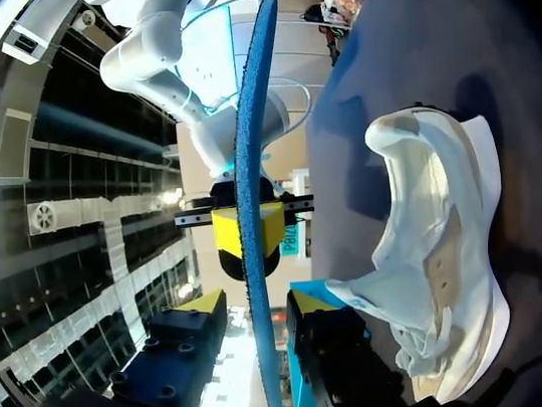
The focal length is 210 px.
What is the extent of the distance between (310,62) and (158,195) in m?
5.691

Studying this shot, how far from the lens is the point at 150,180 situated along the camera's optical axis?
550.7 cm

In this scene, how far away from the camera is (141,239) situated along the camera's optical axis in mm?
4995

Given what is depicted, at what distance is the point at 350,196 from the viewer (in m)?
0.495

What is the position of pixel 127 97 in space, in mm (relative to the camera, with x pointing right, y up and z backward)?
(-3452, 2648, -3872)

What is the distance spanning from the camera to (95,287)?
3.179m

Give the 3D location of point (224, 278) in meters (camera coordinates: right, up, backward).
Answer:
(-0.577, -0.942, -2.496)

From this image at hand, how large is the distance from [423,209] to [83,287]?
201.74 inches

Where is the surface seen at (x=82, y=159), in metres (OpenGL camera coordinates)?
(-3.900, 0.977, -3.064)

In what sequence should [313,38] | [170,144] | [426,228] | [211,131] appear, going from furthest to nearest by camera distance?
[170,144] → [313,38] → [211,131] → [426,228]

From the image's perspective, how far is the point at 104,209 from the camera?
3672 millimetres

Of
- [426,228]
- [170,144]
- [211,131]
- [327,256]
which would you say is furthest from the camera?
[170,144]

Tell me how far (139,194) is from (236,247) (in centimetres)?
609.4

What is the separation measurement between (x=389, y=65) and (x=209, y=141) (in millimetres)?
321

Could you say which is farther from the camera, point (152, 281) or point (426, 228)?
point (152, 281)

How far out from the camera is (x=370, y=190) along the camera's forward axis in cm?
38.6

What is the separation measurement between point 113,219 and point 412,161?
5349 millimetres

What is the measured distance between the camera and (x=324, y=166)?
0.710 metres

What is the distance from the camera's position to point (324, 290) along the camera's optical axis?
594 mm

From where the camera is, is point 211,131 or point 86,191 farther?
point 86,191

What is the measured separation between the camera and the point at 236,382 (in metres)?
4.340

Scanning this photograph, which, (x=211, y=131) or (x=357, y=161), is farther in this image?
(x=357, y=161)

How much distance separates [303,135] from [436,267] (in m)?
2.168
